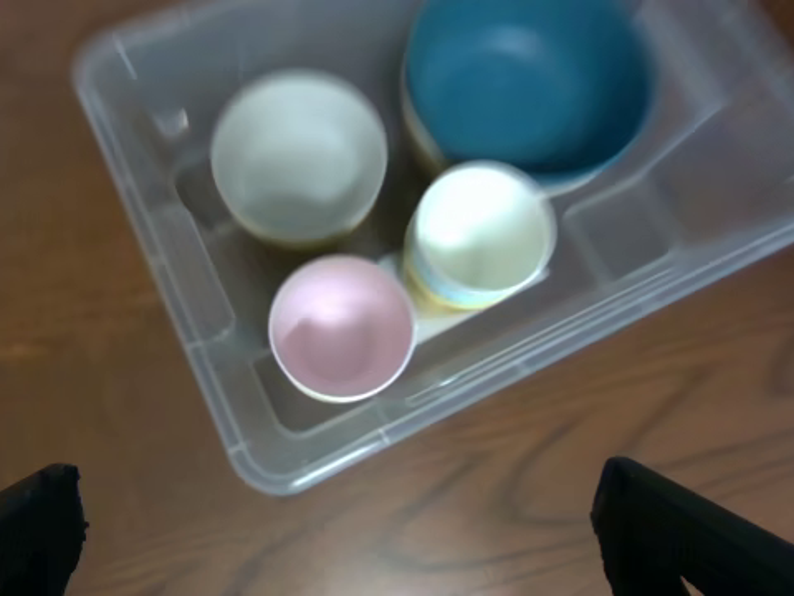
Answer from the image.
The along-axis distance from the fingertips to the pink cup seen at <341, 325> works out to nineteen centimetres.
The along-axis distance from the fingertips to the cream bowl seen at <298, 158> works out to thirty-five centimetres.
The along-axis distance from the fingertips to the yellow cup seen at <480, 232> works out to twenty-six centimetres.
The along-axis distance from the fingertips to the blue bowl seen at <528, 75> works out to thirty-nine centimetres.
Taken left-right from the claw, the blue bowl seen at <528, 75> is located sixteen centimetres to the right.
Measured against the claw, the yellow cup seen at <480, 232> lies right.
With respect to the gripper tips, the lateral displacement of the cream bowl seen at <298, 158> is two centimetres to the left.
